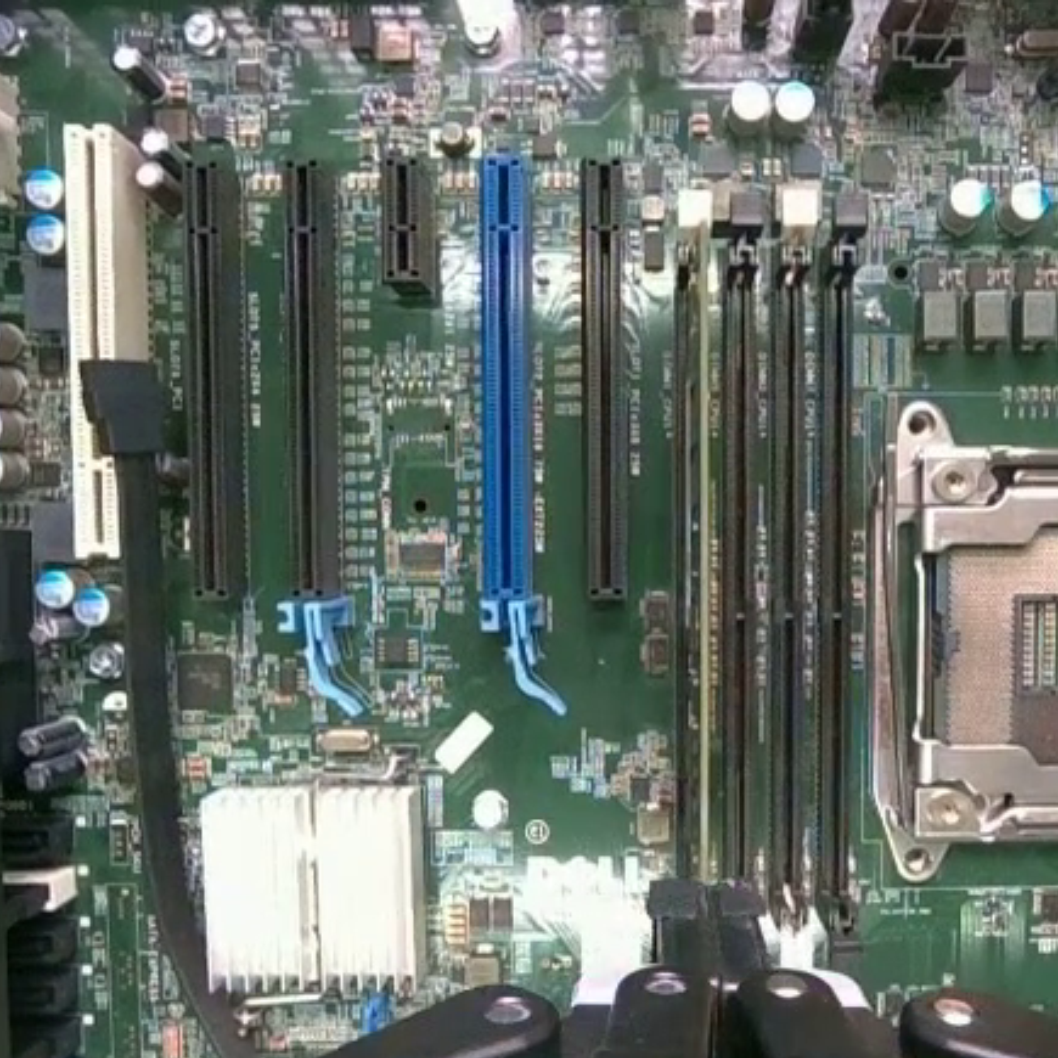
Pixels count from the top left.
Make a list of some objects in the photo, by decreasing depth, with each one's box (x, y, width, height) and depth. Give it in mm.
- black expansion slot: [185, 161, 63, 440]; 199 mm
- silver cylindrical capacitor: [995, 180, 53, 56]; 196 mm
- black expansion slot: [581, 161, 47, 442]; 196 mm
- silver cylindrical capacitor: [939, 178, 53, 58]; 196 mm
- silver cylindrical capacitor: [725, 80, 48, 56]; 195 mm
- silver cylindrical capacitor: [771, 80, 46, 59]; 195 mm
- blue expansion slot: [479, 156, 88, 559]; 194 mm
- black expansion slot: [282, 161, 59, 435]; 194 mm
- black expansion slot: [379, 156, 61, 143]; 194 mm
- white expansion slot: [63, 124, 88, 435]; 188 mm

